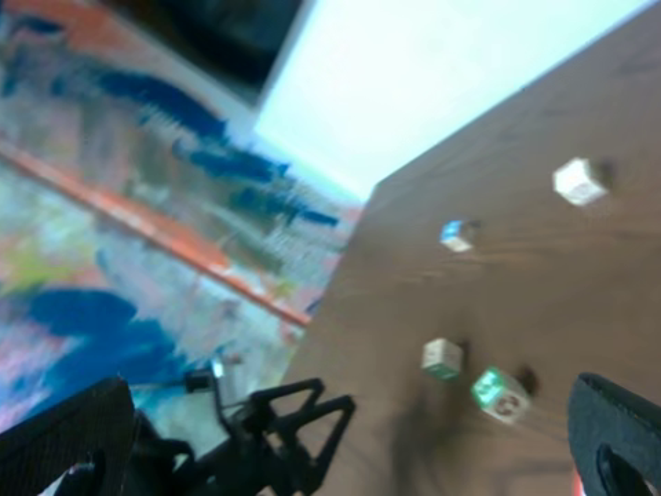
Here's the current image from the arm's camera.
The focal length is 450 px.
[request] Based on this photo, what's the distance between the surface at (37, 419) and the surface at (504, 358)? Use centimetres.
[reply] The distance is about 41.6cm.
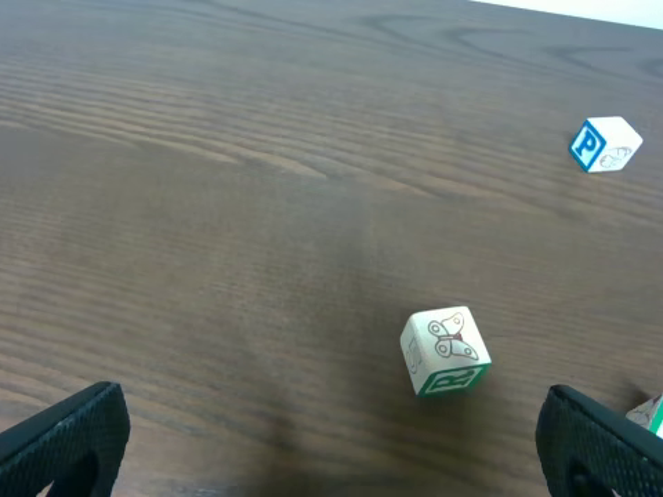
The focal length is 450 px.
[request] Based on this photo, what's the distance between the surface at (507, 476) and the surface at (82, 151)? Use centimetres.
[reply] The distance is about 32.2cm.
